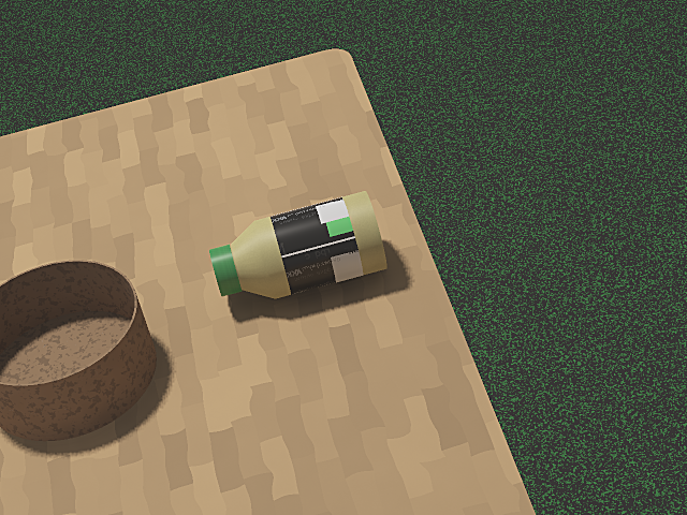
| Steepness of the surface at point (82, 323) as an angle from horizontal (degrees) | 0 |
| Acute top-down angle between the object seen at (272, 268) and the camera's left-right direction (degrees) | 12 |
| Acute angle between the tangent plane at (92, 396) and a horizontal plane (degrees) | 90 |
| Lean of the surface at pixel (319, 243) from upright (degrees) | 42 |
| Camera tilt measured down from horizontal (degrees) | 40 |
